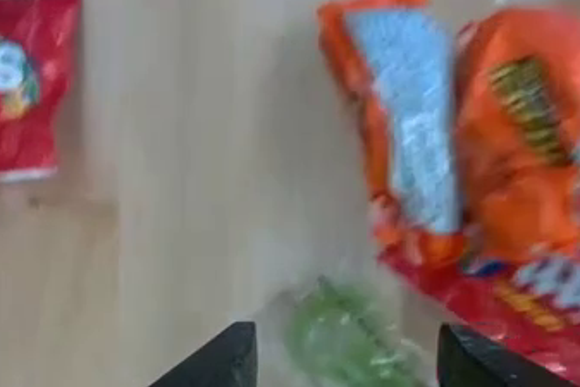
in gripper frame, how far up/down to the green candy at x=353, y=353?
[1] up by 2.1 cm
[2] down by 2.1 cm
2
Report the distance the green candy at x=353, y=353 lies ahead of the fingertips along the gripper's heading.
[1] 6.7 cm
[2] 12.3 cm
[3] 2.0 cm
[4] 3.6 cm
4
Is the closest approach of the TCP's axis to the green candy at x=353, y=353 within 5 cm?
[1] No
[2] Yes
2
